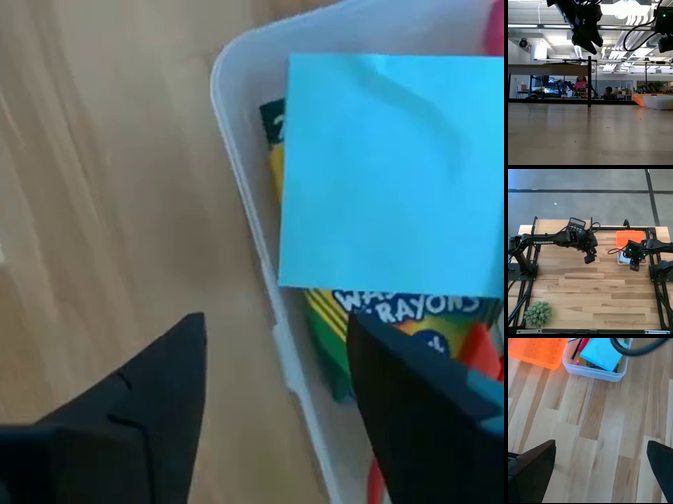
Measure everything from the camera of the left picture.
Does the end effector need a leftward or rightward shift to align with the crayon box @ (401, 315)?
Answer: right
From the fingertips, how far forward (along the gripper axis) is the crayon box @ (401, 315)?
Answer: Around 44 millimeters to go.
